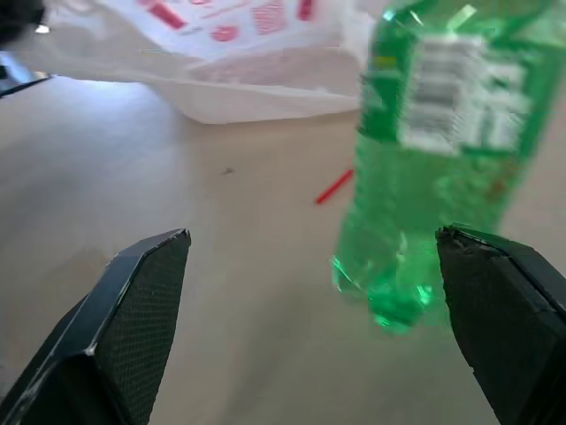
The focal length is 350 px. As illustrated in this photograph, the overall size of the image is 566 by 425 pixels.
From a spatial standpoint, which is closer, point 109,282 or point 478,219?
point 109,282

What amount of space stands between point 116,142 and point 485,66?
0.35 meters

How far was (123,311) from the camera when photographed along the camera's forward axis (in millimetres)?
62

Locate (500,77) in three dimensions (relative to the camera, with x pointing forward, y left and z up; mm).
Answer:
(90, -58, 35)

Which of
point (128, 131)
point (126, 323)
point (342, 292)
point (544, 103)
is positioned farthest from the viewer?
point (128, 131)

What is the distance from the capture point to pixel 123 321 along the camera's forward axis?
62 millimetres

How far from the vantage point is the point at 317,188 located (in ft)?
0.72

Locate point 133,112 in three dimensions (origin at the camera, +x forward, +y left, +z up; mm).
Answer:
(412, 173, 118)

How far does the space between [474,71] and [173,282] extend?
95mm

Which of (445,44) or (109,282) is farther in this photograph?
(445,44)

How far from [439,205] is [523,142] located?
0.03 meters

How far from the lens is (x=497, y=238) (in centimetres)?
8.1

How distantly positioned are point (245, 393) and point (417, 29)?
119mm

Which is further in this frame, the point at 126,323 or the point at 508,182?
the point at 508,182

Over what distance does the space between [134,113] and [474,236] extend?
41.1 cm

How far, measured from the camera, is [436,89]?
97 millimetres

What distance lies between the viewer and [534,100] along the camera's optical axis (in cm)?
9.1

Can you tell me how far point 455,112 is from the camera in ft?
0.32

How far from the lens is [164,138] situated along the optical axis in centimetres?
33.7

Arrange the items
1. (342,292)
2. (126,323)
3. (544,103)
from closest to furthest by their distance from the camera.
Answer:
(126,323) < (544,103) < (342,292)

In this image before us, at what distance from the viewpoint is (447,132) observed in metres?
0.10

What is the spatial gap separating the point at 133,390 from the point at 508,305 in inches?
2.86

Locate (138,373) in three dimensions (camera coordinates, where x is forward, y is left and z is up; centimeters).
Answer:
(6.6, 2.7, -3.0)
